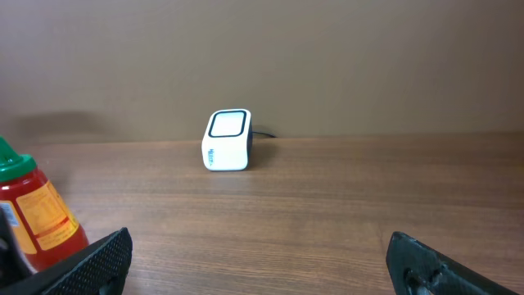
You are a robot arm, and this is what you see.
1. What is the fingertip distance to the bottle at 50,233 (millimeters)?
Approximately 324 millimeters
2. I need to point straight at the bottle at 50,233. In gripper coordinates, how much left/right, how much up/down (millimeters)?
Left by 242 millimeters / down by 146 millimeters
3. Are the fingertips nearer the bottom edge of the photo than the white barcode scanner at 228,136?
Yes
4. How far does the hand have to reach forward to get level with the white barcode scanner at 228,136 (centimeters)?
Approximately 40.5 centimeters
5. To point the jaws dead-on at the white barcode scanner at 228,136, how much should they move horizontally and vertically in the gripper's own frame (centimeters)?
Left by 6.4 centimeters / down by 12.5 centimeters
